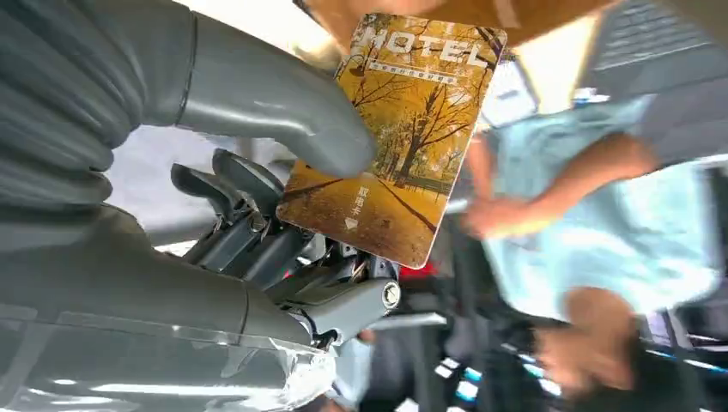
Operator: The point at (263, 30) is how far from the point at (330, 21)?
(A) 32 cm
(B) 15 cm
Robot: (B) 15 cm
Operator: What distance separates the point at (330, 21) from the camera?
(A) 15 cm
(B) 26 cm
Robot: (B) 26 cm
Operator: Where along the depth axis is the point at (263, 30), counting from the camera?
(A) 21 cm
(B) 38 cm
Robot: (B) 38 cm
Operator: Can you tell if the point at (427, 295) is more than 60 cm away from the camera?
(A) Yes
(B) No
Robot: (A) Yes
